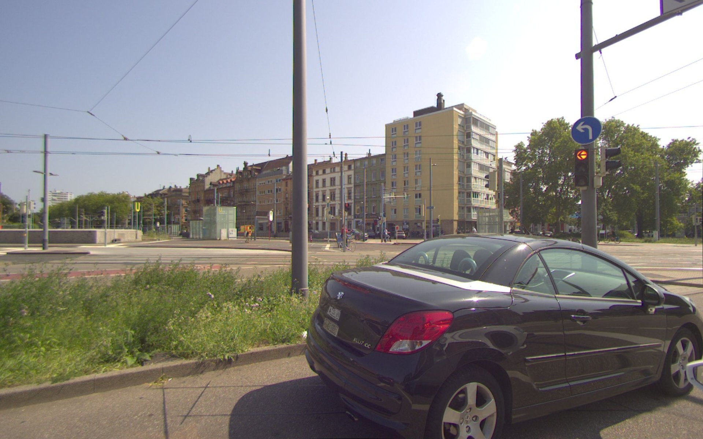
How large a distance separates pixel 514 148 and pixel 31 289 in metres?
73.0

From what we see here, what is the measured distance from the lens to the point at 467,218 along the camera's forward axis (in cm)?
6985

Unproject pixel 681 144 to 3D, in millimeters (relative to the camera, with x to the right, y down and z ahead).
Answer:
(56893, -12946, 62708)

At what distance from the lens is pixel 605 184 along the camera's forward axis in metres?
59.8

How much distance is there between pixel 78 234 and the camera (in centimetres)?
3536

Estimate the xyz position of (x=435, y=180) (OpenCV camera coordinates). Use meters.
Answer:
(15.22, -7.44, 67.22)

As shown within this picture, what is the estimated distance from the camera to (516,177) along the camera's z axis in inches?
2502

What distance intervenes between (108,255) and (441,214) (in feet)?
185

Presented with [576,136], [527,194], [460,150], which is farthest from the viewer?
[460,150]

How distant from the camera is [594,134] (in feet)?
26.2

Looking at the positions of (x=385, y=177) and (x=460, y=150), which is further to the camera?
(x=385, y=177)

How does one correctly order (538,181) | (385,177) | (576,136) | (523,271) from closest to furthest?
(523,271) < (576,136) < (538,181) < (385,177)

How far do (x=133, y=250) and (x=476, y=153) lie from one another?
62589 millimetres

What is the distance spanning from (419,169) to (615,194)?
3180 centimetres

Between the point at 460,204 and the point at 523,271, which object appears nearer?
the point at 523,271

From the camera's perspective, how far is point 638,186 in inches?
2241

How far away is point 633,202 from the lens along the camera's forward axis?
60065mm

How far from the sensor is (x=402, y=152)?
239ft

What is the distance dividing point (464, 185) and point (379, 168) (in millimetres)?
18306

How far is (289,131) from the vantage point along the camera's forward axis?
613 cm

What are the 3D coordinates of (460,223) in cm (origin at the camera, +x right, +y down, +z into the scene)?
(2000, 29, 6789)

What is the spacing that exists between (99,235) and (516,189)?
61.5m
